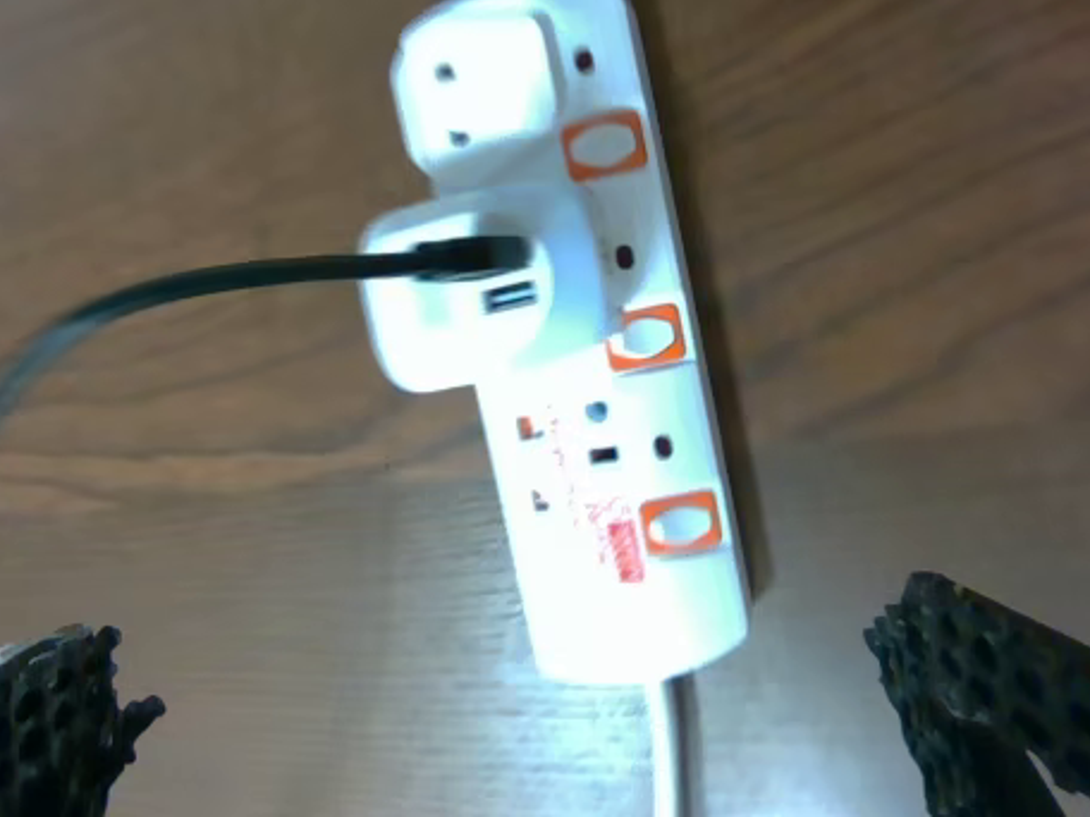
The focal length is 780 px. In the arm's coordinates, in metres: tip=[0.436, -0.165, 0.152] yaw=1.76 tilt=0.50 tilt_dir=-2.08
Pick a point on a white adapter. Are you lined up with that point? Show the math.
White adapter: pixel (565, 335)
Going straight down, the gripper lands at: (662, 452)
Offset right in the image ~ -0.020 m
Offset up in the image ~ 0.035 m
Image right, in the arm's axes = (cos(yaw), sin(yaw)) = (cos(1.76), sin(1.76)) = (-0.188, 0.982)
Image up, in the arm's axes = (-sin(yaw), cos(yaw)) = (-0.982, -0.188)
Move = offset right * image right + offset up * image up = -0.020 * (-0.188, 0.982) + 0.035 * (-0.982, -0.188) = (-0.031, -0.026) m
Target = tip + move = (0.436, -0.165) + (-0.031, -0.026) = (0.405, -0.191) m
Length of the move = sqrt((-0.031)**2 + (-0.026)**2) = 0.040 m
Lined up (within 0.02 m)? 0.040 >= 0.02, so no
